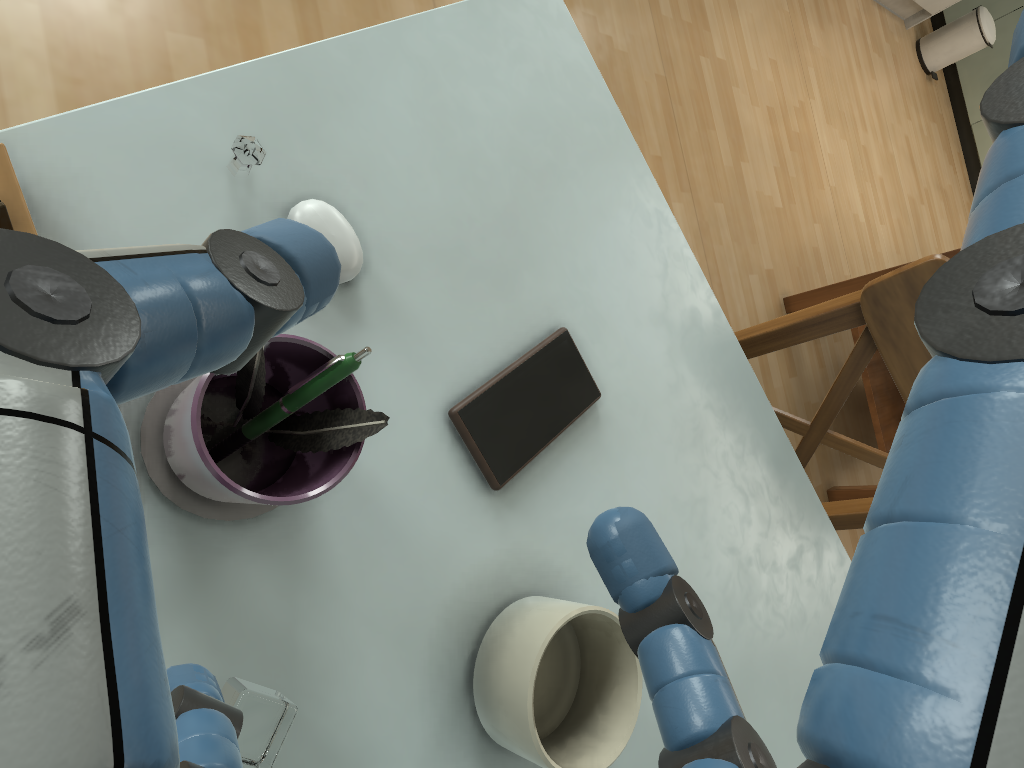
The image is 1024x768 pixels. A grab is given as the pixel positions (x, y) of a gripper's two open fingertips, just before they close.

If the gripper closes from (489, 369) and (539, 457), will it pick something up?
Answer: Yes

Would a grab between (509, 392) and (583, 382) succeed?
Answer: No

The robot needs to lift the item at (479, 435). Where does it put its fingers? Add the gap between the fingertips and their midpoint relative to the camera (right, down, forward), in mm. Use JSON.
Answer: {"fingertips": [[502, 359], [551, 447]], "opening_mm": 90, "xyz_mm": [14, 17, 527]}

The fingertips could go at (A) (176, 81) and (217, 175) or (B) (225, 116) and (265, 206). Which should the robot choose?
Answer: B

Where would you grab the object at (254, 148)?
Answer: [[210, 143], [270, 181]]

